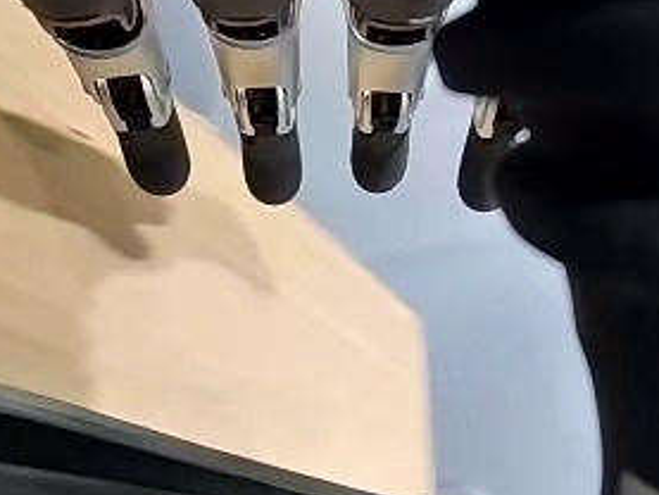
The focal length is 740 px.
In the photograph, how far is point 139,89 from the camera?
15.7 centimetres

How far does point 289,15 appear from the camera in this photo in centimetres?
15.0

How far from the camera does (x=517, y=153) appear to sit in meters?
0.07

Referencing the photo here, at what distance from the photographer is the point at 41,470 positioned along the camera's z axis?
12.8 cm

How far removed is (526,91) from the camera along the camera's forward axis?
0.212 feet

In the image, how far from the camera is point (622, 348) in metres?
0.08

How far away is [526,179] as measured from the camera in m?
0.07

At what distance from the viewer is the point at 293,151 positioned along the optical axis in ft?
0.62
